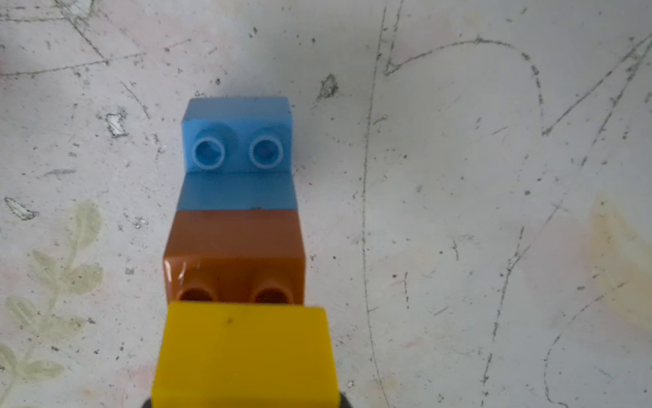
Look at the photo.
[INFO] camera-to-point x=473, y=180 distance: 21.2cm
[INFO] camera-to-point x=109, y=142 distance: 17.6cm
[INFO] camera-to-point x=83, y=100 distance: 16.6cm
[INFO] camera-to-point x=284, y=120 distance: 12.4cm
